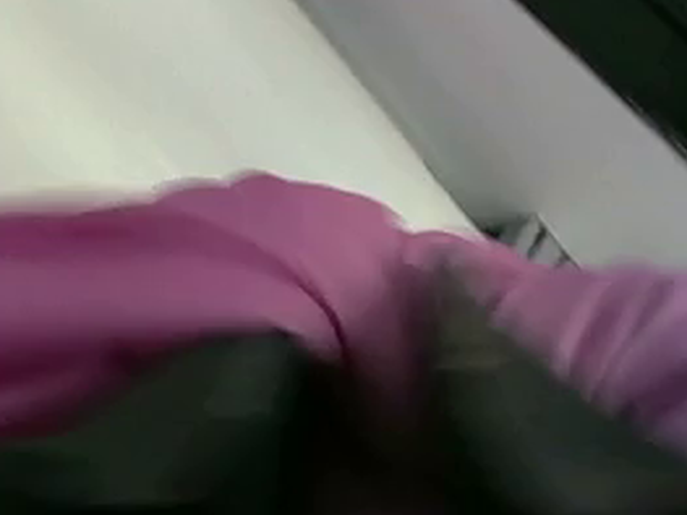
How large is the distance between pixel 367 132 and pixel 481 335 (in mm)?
595

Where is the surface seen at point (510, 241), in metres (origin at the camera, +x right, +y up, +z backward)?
(0.127, 0.013, -0.779)

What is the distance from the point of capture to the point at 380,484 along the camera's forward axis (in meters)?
0.128

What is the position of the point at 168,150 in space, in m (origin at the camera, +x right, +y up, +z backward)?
(-0.101, 0.062, -0.586)

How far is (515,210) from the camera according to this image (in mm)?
800

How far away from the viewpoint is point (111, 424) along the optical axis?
0.088 meters

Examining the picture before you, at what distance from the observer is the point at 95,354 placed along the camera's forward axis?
4.87 inches

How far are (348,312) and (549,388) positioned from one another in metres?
0.041

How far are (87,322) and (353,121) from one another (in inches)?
22.73

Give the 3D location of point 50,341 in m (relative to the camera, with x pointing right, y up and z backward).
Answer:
(-0.035, -0.010, -0.124)

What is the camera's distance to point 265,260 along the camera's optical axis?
134 millimetres

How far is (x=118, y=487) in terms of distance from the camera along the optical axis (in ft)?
0.226

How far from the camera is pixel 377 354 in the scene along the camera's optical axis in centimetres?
13.0

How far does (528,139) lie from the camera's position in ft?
2.428

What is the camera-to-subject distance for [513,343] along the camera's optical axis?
10.7 cm

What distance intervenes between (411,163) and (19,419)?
0.610 meters
